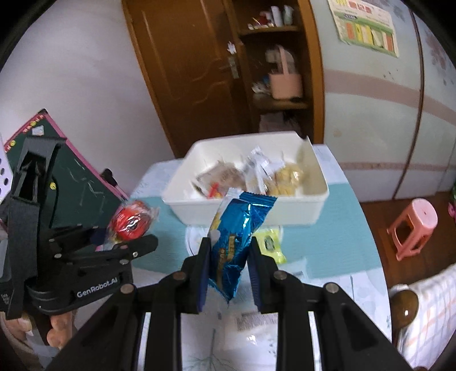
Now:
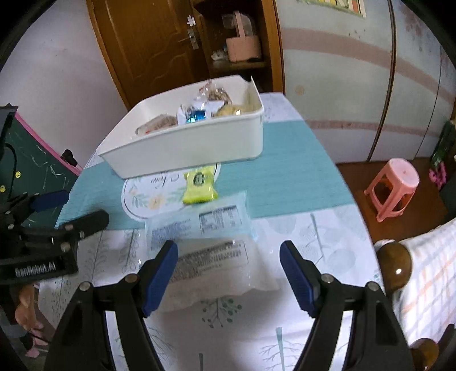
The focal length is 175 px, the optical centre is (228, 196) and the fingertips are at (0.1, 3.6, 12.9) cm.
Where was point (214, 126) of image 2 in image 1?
[286, 203]
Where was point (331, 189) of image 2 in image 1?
[366, 255]
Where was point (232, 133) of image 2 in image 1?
[300, 209]
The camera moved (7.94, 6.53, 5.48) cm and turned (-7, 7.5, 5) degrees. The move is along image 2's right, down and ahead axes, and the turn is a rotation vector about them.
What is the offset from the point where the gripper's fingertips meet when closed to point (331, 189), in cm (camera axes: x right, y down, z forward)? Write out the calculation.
Match in image 1: (366, 255)
Lens distortion: too large to triangulate
Depth by eye ≈ 21.6 cm
Right of the camera ≈ 14.6 cm
Down from the camera ≈ -0.9 cm
Offset = (right, down, depth) - fingertips = (14.6, -0.9, 21.6) - (0.1, 3.6, 12.9) = (14.5, -4.5, 8.7) cm
Between the fingers? no
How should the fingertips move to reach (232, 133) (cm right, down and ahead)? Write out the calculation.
Match in image 1: (300, 209)
Lens distortion: too large to triangulate
Depth by eye ≈ 23.3 cm
Right of the camera ≈ 0.6 cm
Down from the camera ≈ -8.9 cm
Offset = (right, down, depth) - fingertips = (0.6, -8.9, 23.3) - (0.1, 3.6, 12.9) = (0.5, -12.5, 10.4) cm
Between the fingers? no
